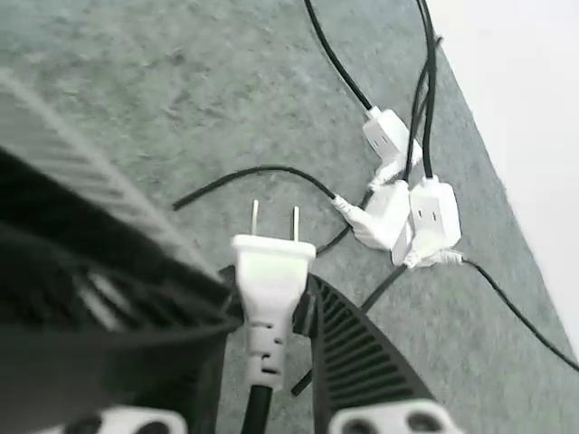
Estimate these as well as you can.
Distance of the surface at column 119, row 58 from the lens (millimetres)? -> 264 millimetres
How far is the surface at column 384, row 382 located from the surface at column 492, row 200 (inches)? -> 16.1 inches
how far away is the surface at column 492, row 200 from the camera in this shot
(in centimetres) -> 43.7 centimetres
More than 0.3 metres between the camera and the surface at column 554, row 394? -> yes
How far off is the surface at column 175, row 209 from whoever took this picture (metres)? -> 0.262 metres
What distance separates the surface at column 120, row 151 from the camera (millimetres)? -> 253 millimetres
